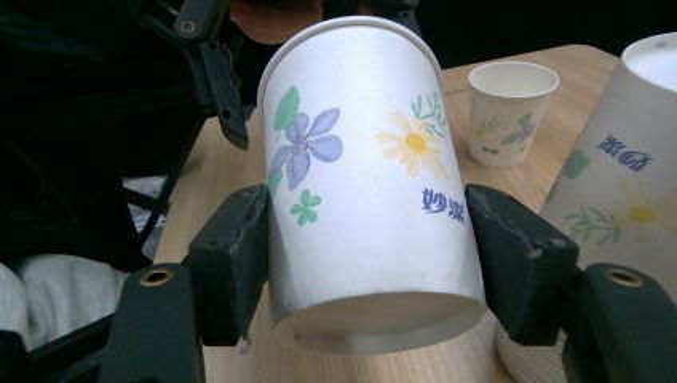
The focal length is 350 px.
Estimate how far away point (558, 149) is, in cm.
34.6
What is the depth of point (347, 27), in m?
0.090
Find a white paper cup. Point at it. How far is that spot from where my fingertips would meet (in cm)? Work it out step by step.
Where the fingertips would meet: pixel (365, 211), depth ≈ 11.2 cm
White paper cup: pixel (377, 291), depth ≈ 6.5 cm
Ahead = object depth − fingertip depth = 6.5 − 11.2 = -4.7 cm
Right of the fingertips ≈ -0.1 cm
Down from the fingertips ≈ 1.2 cm
Total distance = √(ahead² + right² + down²) = √((-4.7)² + (-0.1)² + 1.2²) = 4.9 cm
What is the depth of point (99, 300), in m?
0.299
